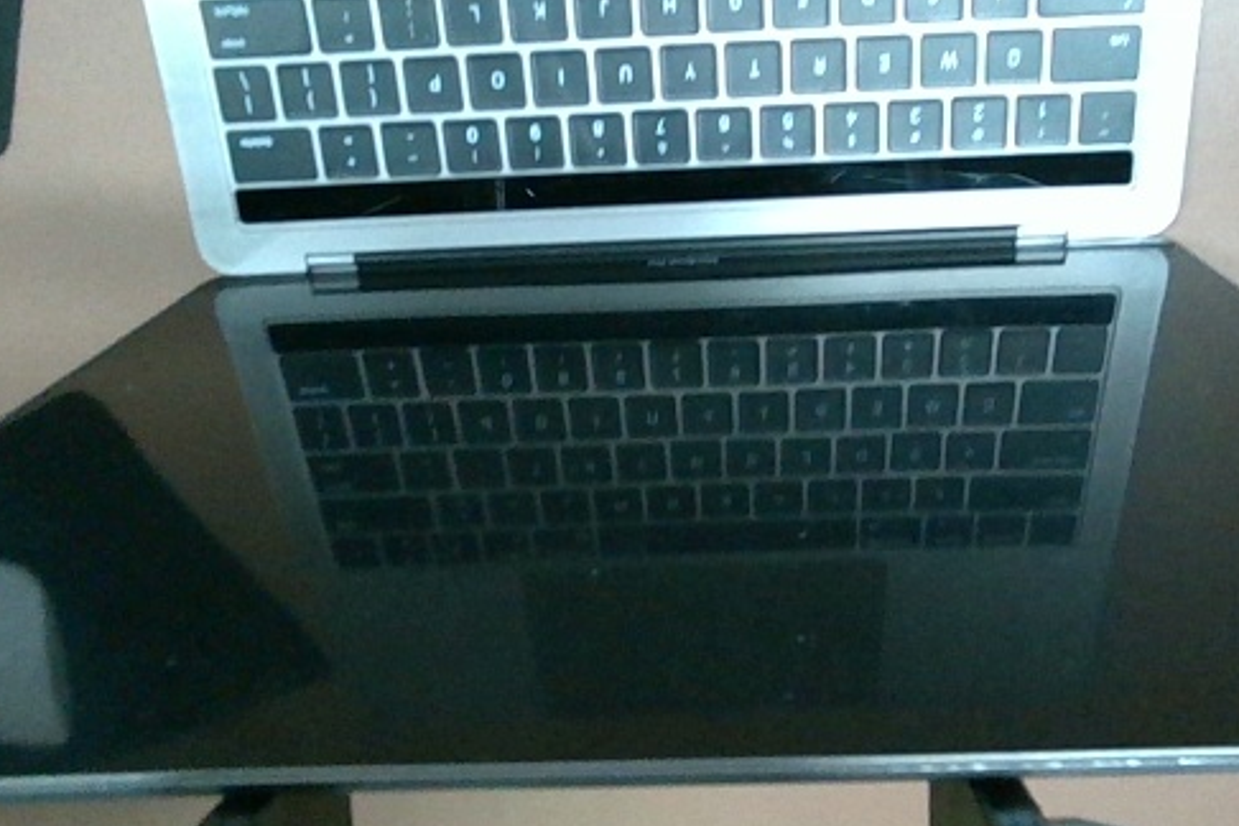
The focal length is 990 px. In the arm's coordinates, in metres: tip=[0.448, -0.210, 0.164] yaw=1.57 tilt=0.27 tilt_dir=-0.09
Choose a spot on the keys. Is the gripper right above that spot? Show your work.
Keys: pixel (676, 42)
Going straight down, the gripper lands at: (686, 367)
Offset right in the picture ≈ -0.001 m
Offset up in the picture ≈ 0.102 m
Picture right, in the arm's axes = (cos(yaw), sin(yaw)) = (cos(1.57), sin(1.57)) = (0.001, 1.000)
Picture up, in the arm's axes = (-sin(yaw), cos(yaw)) = (-1.000, 0.001)
Move = offset right · picture right + offset up · picture up = -0.001 · (0.001, 1.000) + 0.102 · (-1.000, 0.001) = (-0.102, -0.001) m
New position = tip + move = (0.448, -0.210) + (-0.102, -0.001) = (0.346, -0.211) m
Length of the move = √((-0.102)² + (-0.001)²) = 0.102 m
Lined up (within 0.02 m)? 0.102 ≥ 0.02, so no
